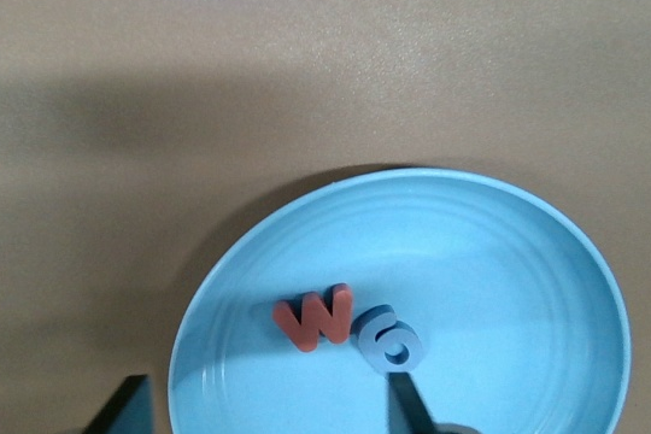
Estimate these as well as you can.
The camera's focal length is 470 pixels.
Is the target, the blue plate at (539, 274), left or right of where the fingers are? Right
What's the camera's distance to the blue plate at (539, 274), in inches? 8.1 inches
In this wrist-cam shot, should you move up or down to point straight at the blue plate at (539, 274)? Up
